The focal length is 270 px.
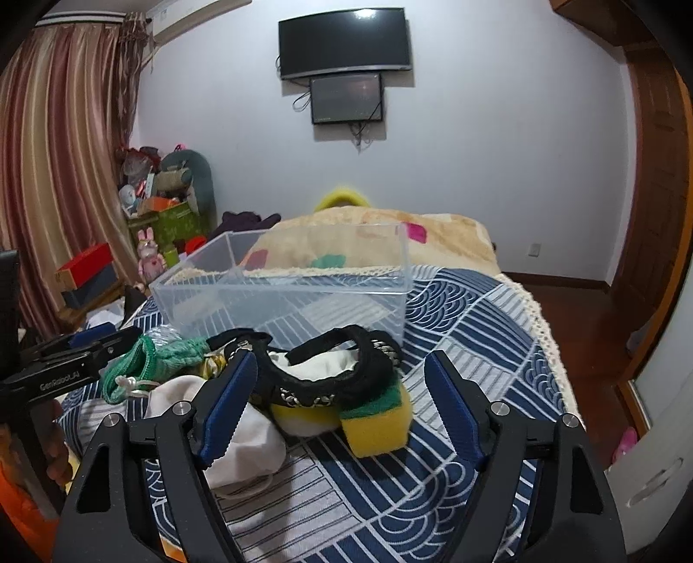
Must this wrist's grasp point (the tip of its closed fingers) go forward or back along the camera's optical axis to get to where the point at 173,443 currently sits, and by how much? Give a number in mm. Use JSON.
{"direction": "back", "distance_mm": 76}

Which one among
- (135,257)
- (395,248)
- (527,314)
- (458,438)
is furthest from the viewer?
(135,257)

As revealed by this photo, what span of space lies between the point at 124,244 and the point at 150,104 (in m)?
1.160

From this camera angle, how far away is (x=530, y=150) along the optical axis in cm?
113.0

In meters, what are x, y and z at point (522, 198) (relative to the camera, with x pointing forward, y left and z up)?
(1.293, -1.128, 0.543)

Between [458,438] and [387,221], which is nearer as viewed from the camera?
[458,438]

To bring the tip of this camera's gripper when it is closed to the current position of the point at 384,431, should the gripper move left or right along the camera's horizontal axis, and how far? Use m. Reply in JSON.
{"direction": "right", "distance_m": 0.023}

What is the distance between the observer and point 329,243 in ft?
1.124

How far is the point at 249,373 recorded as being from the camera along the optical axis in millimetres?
100

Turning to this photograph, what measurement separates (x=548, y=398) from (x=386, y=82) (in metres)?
1.571

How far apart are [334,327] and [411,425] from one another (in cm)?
9.5

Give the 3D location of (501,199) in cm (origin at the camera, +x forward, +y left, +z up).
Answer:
(133.2, -97.8, 53.0)

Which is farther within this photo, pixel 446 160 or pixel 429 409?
pixel 446 160

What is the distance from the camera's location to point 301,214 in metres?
1.641

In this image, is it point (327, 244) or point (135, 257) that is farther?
point (135, 257)

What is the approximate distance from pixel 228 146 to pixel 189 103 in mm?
515

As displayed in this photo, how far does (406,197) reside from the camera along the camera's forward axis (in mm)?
1467

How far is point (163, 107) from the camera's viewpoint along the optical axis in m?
1.347

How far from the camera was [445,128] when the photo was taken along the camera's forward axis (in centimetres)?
120.9

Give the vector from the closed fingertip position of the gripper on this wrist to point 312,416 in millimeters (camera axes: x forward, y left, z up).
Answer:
(12, 16, -38)

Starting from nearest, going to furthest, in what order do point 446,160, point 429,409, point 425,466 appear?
point 425,466 < point 429,409 < point 446,160

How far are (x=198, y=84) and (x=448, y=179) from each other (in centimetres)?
177.8

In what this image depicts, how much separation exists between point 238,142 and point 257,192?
0.368m

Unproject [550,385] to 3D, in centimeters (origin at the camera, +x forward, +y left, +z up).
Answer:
(15.6, -17.2, -8.0)

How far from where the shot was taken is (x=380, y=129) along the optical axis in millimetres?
1293

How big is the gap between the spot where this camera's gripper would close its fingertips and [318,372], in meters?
0.019

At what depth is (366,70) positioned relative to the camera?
3.541ft
